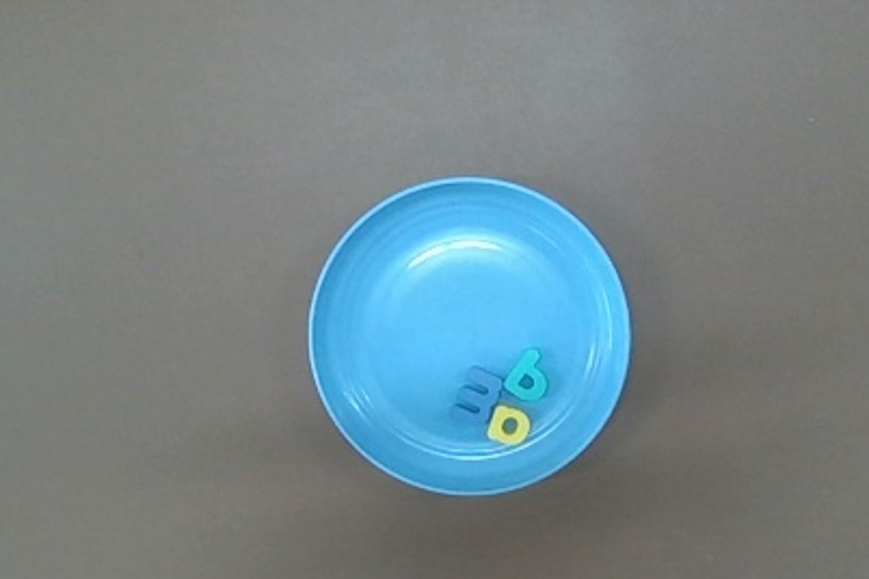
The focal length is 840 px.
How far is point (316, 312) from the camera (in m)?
0.512
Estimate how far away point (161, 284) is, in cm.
53.9
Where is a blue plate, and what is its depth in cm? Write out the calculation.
Location: (468, 307)
Edges: (310, 335), (630, 335)
Size in the image = 630 - 310 = 320 px
Physical size ~ 19.6 cm
Distance from the camera = focal length * physical size / size in the image = 840 * 19.6 / 320 = 51.5 cm
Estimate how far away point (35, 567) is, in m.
0.572
